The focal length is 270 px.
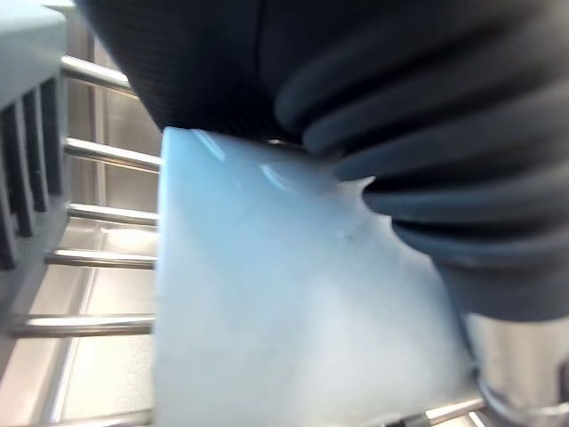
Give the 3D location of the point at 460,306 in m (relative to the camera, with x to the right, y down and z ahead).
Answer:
(0.046, 0.023, 0.075)

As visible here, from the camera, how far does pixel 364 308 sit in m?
0.08

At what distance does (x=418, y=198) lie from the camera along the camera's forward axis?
0.06 meters

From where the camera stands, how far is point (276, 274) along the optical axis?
7.4 centimetres

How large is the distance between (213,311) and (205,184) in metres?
0.04

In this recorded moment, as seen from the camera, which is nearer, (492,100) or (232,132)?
(492,100)

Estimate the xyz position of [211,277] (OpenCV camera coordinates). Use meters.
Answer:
(-0.023, 0.016, 0.077)

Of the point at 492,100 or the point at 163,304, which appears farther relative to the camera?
the point at 163,304

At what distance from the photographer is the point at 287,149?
8.0cm

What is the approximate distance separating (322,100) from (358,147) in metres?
0.01

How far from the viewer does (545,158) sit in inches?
2.19

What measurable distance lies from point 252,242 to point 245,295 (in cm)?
1.6

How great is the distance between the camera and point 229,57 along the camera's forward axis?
6.7 cm

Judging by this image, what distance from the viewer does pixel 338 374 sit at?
3.02 inches

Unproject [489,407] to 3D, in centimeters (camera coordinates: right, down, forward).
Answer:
(6.1, 5.8, 8.4)

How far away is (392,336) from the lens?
0.256ft

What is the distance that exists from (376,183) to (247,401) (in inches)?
2.66

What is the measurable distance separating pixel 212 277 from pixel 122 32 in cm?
6.9

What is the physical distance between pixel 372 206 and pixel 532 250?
0.117ft

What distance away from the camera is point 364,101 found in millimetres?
60
